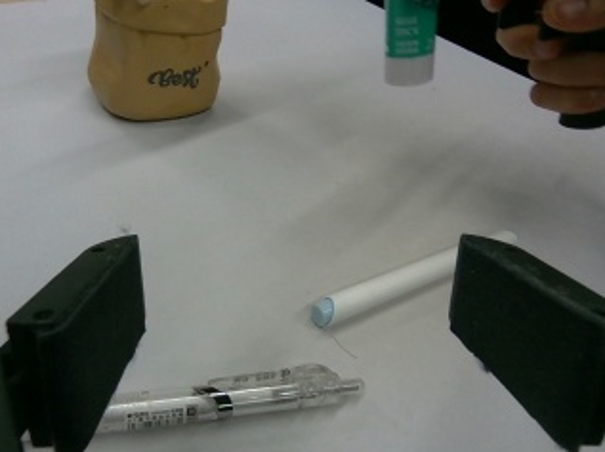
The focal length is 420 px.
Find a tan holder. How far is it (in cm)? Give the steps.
Position in the image: (153, 71)
Opposite edges: (90, 60), (216, 60)
Span in pixels = 216 - 90 = 126 px
True span ≈ 7.6 cm
Depth = focal length × true span / span in pixels = 420 × 7.6 / 126 = 25.3 cm
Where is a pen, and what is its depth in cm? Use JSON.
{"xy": [302, 386], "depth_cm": 15.6}
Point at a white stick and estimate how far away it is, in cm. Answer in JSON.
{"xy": [355, 300], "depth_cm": 18.8}
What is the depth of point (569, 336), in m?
0.069
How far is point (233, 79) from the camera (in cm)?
33.6
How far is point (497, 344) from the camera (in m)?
0.086
